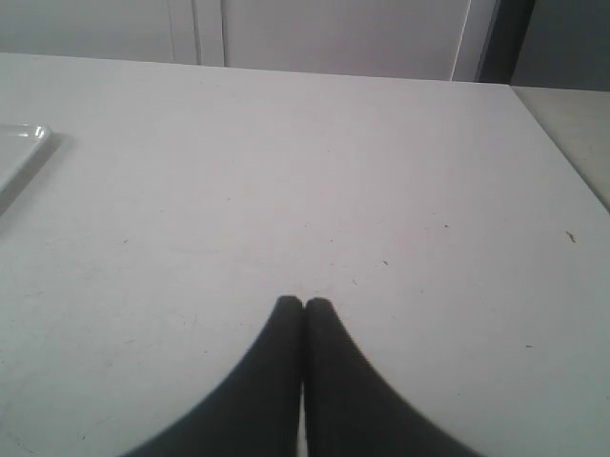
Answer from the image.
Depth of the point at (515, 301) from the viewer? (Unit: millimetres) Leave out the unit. 355
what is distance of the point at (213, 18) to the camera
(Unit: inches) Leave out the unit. 43.6
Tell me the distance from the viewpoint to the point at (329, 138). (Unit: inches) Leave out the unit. 21.6
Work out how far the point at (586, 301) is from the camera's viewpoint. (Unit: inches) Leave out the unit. 14.1
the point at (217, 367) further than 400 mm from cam No
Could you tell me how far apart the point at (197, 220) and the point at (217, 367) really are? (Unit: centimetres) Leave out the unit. 15.3
